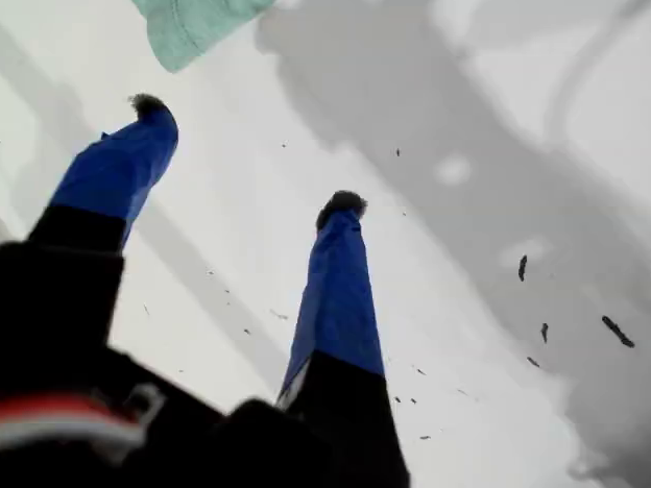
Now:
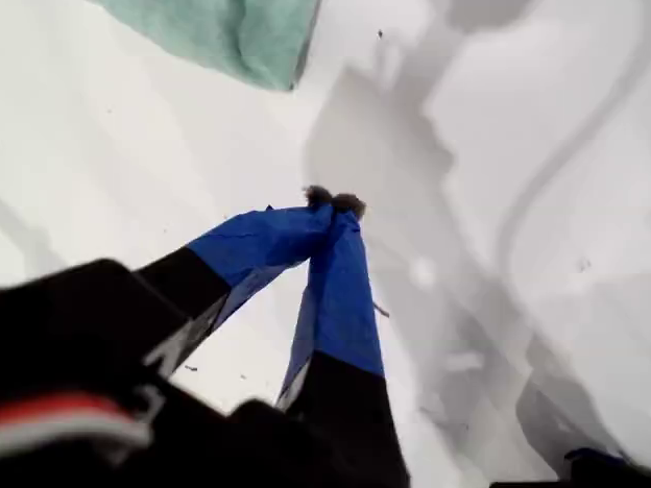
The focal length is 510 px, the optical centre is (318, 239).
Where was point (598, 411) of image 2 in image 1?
out of view
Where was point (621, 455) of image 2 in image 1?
out of view
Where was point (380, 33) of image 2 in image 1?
out of view
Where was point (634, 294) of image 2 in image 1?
out of view
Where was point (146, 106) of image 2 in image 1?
out of view
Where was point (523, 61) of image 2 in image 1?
out of view
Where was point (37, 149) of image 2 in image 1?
out of view
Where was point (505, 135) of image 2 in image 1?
out of view
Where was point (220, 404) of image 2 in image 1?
hidden
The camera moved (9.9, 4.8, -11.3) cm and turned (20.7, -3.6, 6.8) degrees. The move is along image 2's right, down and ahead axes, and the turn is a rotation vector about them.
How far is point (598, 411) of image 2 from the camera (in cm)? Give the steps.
Same point in image 1: out of view, so can't triangulate
Estimated depth ≈ 23.6 cm
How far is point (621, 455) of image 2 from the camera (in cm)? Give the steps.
Same point in image 1: out of view, so can't triangulate
Estimated depth ≈ 23.7 cm
